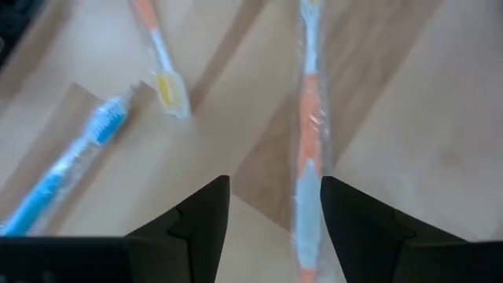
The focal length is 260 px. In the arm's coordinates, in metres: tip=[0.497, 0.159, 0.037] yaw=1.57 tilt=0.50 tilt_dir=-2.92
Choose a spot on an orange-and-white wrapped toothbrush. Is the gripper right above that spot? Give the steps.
Orange-and-white wrapped toothbrush: pixel (309, 149)
Spot straight below the gripper: (278, 183)
Gap right in the image ≈ 0.019 m
Gap up in the image ≈ 0.020 m
Image right, in the arm's axes = (cos(yaw), sin(yaw)) = (cos(1.57), sin(1.57)) = (0.001, 1.000)
Image up, in the arm's axes = (-sin(yaw), cos(yaw)) = (-1.000, 0.001)
Move = gap right × image right + gap up × image up = 0.019 × (0.001, 1.000) + 0.020 × (-1.000, 0.001) = (-0.020, 0.019) m
New position = tip + move = (0.497, 0.159) + (-0.020, 0.019) = (0.477, 0.178) m
Length of the move = √((-0.020)² + 0.019²) = 0.028 m
Lined up (within 0.02 m)? 0.028 ≥ 0.02, so no
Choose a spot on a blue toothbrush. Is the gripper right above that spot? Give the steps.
Blue toothbrush: pixel (71, 170)
Spot straight below the gripper: (278, 183)
Gap right in the image ≈ -0.134 m
Gap up in the image ≈ 0.008 m
Image right, in the arm's axes = (cos(yaw), sin(yaw)) = (cos(1.57), sin(1.57)) = (0.001, 1.000)
Image up, in the arm's axes = (-sin(yaw), cos(yaw)) = (-1.000, 0.001)
Move = gap right × image right + gap up × image up = -0.134 × (0.001, 1.000) + 0.008 × (-1.000, 0.001) = (-0.008, -0.134) m
New position = tip + move = (0.497, 0.159) + (-0.008, -0.134) = (0.489, 0.025) m
Length of the move = √((-0.008)² + (-0.134)²) = 0.134 m
Lined up (within 0.02 m)? 0.134 ≥ 0.02, so no
